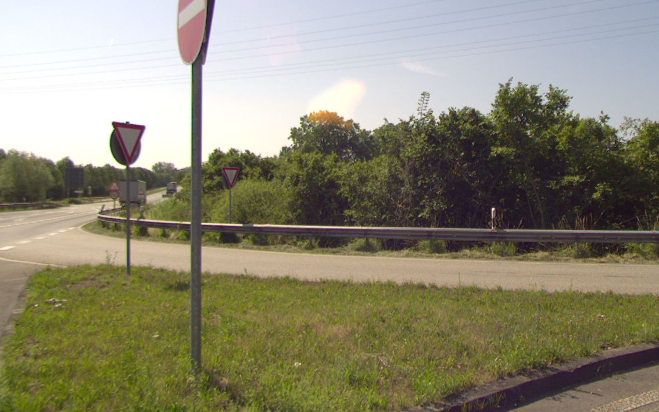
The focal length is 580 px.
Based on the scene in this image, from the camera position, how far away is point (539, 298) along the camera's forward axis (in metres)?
8.14

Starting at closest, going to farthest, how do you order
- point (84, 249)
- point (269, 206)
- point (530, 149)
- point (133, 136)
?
point (133, 136) → point (84, 249) → point (530, 149) → point (269, 206)

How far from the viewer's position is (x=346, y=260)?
14771mm

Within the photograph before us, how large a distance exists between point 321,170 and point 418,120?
20.4 ft

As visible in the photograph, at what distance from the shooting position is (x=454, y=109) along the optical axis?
2274cm

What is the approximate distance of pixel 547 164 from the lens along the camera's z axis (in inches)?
944

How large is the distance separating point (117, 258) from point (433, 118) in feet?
41.2

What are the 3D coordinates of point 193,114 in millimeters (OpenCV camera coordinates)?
(-978, -643, 4271)

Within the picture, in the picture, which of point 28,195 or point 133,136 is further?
point 28,195

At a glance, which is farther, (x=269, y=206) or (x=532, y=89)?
(x=269, y=206)

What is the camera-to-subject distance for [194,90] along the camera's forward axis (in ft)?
13.9

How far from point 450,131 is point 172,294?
55.9 feet

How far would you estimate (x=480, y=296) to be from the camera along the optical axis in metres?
8.37

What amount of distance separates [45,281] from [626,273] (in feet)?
35.6

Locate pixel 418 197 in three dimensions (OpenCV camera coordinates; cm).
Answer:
(357, -32, 2282)

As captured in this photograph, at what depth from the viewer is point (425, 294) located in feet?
27.9

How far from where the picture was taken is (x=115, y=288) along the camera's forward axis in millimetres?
9238

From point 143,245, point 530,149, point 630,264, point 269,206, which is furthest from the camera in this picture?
point 269,206

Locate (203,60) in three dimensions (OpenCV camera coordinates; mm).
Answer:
(-955, -1069, 4483)

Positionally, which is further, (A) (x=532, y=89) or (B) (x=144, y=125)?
(A) (x=532, y=89)

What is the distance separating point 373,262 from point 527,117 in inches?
376

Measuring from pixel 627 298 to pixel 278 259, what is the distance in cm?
918

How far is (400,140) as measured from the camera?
2459 centimetres
